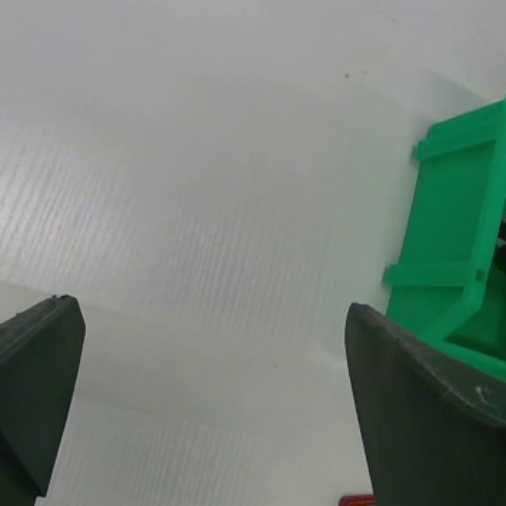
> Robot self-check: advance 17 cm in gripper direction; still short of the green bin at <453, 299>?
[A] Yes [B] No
B
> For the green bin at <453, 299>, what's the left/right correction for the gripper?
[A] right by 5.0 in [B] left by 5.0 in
A
